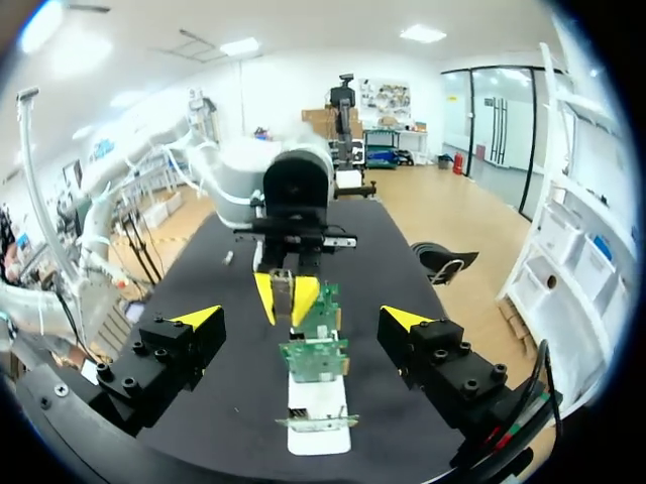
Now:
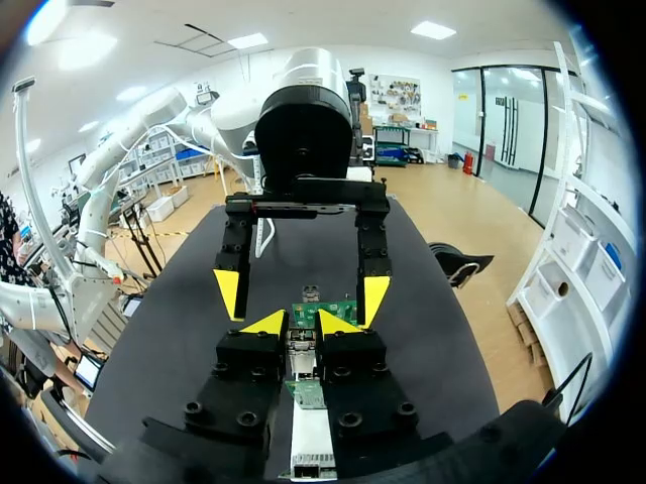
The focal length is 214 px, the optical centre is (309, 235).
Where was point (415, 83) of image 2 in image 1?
[404, 86]
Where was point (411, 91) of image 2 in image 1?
[401, 94]
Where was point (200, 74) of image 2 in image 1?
[193, 79]
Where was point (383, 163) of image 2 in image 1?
[373, 166]
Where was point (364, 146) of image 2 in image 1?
[354, 150]
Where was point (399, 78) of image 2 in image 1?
[388, 81]
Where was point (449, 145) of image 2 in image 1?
[439, 146]
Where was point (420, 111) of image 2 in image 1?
[410, 113]
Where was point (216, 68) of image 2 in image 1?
[209, 72]
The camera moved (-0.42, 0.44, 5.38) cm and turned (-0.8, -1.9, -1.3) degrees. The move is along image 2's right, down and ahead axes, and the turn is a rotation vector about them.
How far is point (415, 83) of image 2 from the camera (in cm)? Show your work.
Same point in image 1: (404, 86)
Lens distortion: too large to triangulate
Depth ~ 269.9 cm
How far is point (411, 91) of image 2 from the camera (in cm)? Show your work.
Same point in image 1: (401, 94)
Lens distortion: too large to triangulate
Depth ~ 280.5 cm
